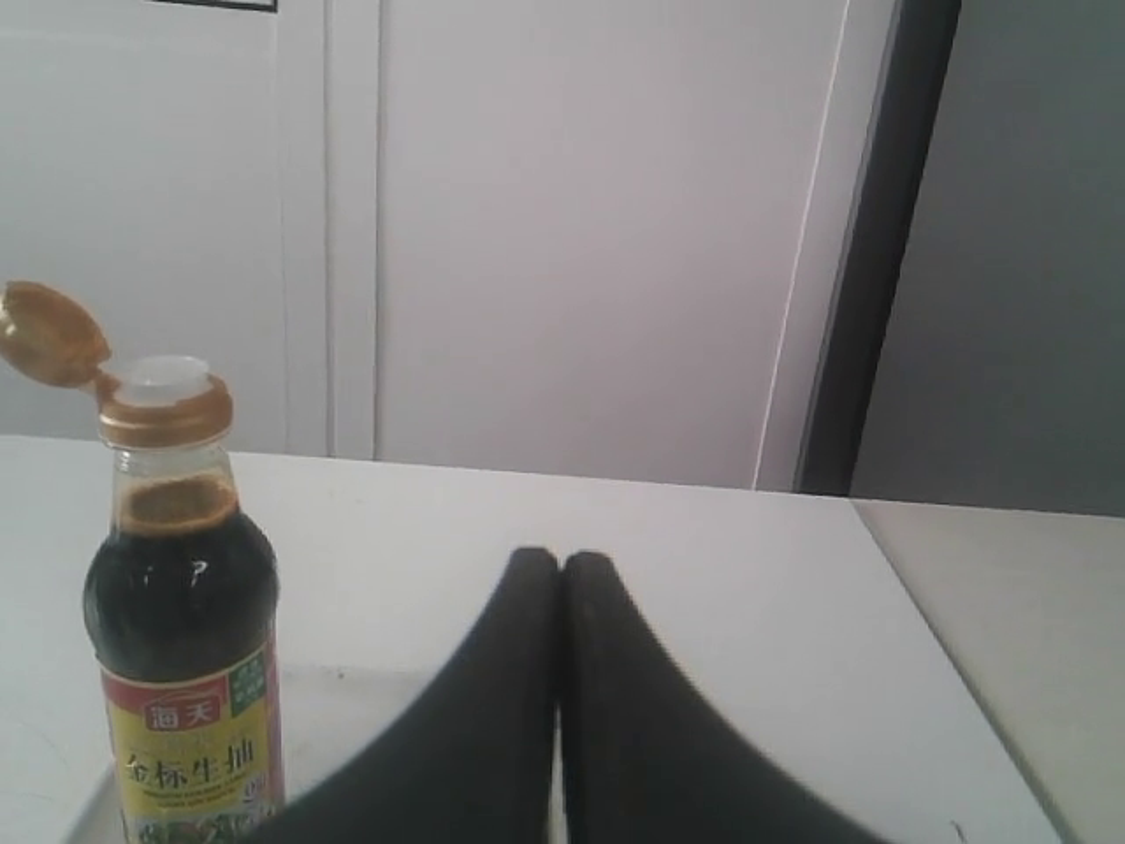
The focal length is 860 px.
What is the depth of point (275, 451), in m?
1.237
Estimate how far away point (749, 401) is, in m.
1.147
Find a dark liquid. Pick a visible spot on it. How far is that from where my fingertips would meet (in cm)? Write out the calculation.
Where the fingertips would meet: at (555, 613), depth ≈ 12.0 cm
Dark liquid: at (181, 581), depth ≈ 30.2 cm
Ahead = object depth - fingertip depth = 30.2 - 12.0 = 18.2 cm
Right of the fingertips ≈ -13.0 cm
Down from the fingertips ≈ 3.6 cm
Straight-line distance = √(ahead² + right² + down²) = √(18.2² + (-13.0)² + 3.6²) = 22.7 cm
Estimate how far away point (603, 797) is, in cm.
6.5
